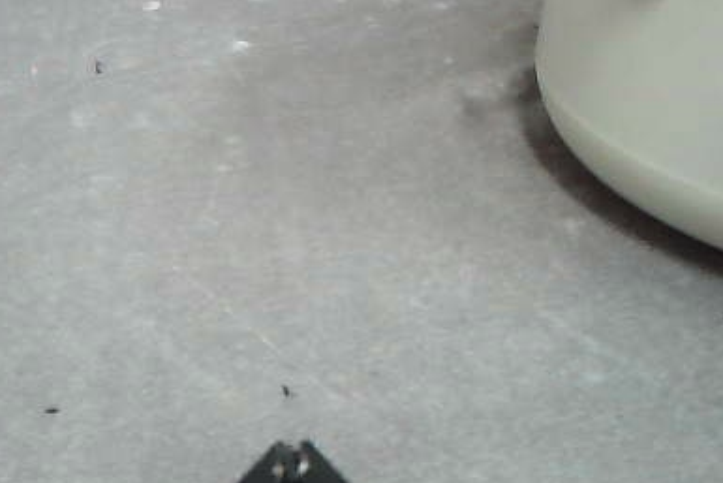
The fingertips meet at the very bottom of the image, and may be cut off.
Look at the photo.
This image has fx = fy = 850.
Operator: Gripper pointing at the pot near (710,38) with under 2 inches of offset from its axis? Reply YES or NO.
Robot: NO
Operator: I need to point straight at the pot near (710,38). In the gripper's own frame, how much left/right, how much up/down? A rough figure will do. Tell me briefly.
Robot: The gripper should go 5 inches right and 2 inches up.
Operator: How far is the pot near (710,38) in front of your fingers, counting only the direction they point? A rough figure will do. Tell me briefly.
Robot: Still 6 inches.
